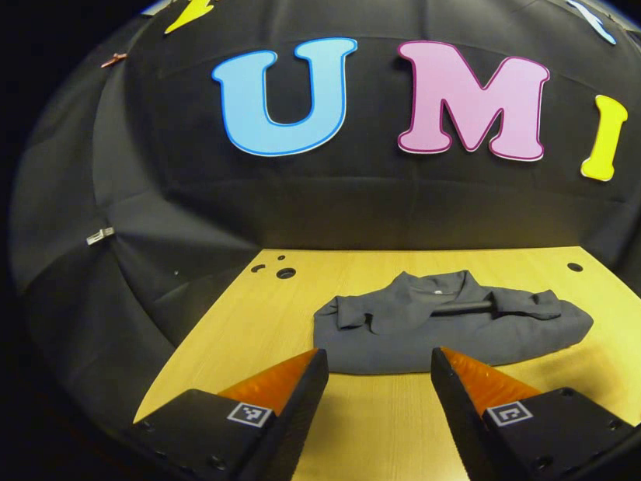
Question: Relative to the dark grey collared garment near 444,329, how far back does point 315,107 sit?
A: 10.5 centimeters
B: 6.6 centimeters
C: 4.1 centimeters
Answer: B

Question: Out of point 260,349 and point 207,297, which is closer in?
A: point 260,349
B: point 207,297
Answer: A

Question: From the camera, how far is point 496,212?
A: 12.9 centimeters
B: 25.7 centimeters
C: 101.5 centimeters
D: 51.1 centimeters
Answer: D

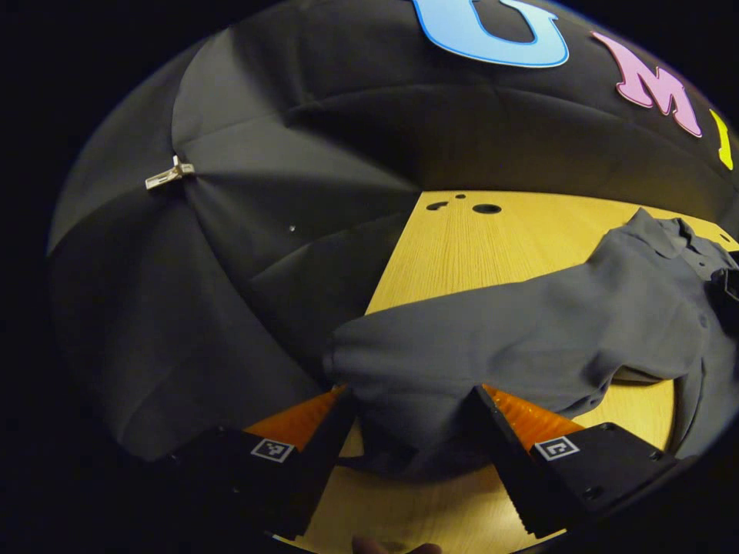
Question: Relative to point 516,440, how far back does point 583,137 sit?
A: 44.1 centimeters
B: 21.0 centimeters
Answer: B

Question: Out of point 238,141 and point 547,242, which is closer in?
A: point 238,141
B: point 547,242
Answer: B

Question: From the camera, how far is point 259,378?
A: 43.5 centimeters
B: 19.3 centimeters
C: 12.9 centimeters
D: 29.0 centimeters
Answer: A

